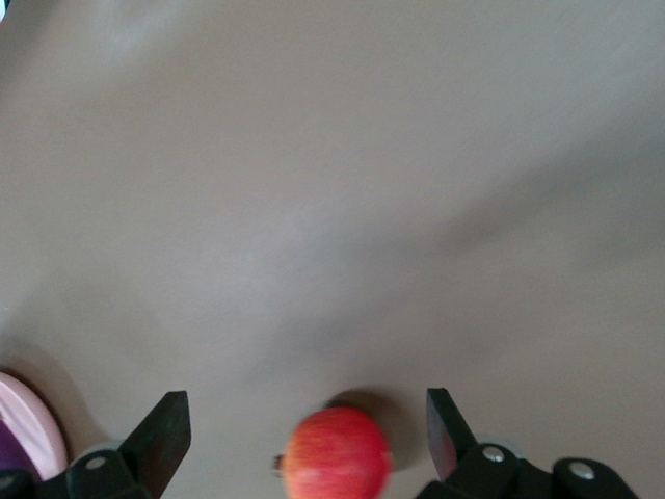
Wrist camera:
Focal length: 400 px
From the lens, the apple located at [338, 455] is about 26.3cm away.
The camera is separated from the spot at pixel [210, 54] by 29.5cm.
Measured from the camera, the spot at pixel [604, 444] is 25.6cm away.
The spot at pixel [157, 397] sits 39.3cm from the camera.
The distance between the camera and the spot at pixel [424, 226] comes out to 27.0cm.
